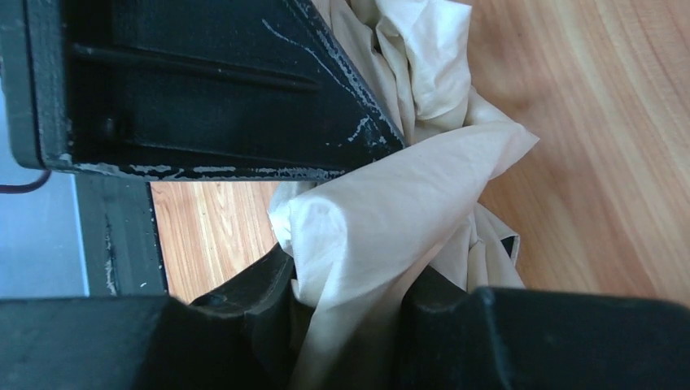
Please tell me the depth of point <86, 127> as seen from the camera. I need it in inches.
Around 2.6 in.

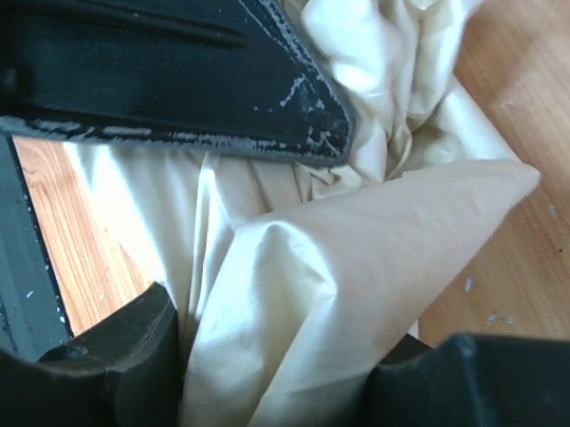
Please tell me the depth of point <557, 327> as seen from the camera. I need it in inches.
Around 4.8 in.

